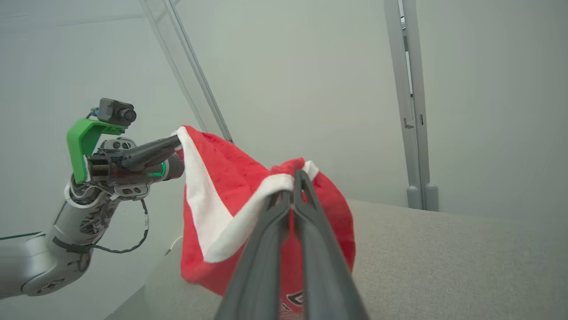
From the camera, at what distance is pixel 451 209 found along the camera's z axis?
58.9 cm

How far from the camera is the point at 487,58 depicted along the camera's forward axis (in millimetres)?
384

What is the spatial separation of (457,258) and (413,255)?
59 mm

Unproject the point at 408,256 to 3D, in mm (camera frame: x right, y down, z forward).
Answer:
(198, 156, 347)

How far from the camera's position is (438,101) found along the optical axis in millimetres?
456

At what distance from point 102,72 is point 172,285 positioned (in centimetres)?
72.4

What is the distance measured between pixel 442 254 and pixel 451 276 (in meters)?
0.04

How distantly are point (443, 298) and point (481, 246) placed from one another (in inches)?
4.21

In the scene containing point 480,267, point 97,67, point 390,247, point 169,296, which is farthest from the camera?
point 97,67

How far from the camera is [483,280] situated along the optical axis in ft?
0.92

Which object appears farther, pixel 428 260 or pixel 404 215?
pixel 404 215

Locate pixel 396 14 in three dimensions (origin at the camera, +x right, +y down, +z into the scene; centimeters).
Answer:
(21.5, -27.7, 41.4)

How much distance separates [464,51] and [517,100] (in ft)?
0.45

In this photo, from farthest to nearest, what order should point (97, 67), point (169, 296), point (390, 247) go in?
1. point (97, 67)
2. point (169, 296)
3. point (390, 247)

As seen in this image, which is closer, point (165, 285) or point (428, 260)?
point (428, 260)

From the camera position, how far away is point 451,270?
0.31 m

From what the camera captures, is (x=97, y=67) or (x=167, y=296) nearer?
(x=167, y=296)

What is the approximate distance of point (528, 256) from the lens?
11.12 inches

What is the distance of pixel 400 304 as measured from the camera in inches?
11.59

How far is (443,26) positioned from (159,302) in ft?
2.69

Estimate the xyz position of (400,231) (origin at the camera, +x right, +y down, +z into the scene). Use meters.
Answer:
(0.210, 0.131, 0.392)

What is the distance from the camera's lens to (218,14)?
0.57m

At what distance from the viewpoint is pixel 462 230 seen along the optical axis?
352 millimetres
